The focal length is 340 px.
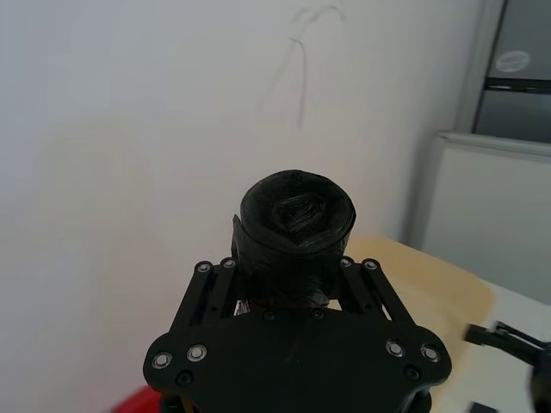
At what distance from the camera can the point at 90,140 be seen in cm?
26.8

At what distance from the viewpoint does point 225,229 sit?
0.413 metres

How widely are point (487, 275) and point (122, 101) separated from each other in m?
0.792

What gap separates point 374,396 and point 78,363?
12.83 inches

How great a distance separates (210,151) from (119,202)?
0.108 m

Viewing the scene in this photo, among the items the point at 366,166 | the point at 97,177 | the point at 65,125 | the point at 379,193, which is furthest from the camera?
the point at 379,193

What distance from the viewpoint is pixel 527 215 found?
65.9cm

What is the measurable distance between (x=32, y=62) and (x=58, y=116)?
0.037 metres

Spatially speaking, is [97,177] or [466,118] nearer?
[97,177]

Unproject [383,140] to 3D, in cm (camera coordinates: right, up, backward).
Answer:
(21.2, 13.8, -67.0)

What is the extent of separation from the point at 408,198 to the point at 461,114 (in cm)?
27.0

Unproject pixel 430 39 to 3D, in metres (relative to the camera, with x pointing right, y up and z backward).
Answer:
(0.322, 0.358, -0.703)

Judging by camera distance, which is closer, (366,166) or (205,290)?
(205,290)

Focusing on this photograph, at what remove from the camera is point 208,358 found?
0.322 ft

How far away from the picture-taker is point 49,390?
303mm

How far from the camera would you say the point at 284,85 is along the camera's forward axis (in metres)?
0.418

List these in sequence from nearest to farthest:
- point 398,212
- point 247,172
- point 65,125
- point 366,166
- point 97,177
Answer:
point 65,125 → point 97,177 → point 247,172 → point 366,166 → point 398,212

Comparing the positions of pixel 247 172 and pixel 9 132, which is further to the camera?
pixel 247 172

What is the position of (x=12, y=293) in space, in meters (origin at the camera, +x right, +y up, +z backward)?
(-0.202, -0.064, -0.257)

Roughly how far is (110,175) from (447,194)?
2.292ft

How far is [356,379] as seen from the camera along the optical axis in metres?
0.091

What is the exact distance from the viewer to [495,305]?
564mm

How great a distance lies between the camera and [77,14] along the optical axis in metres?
0.236
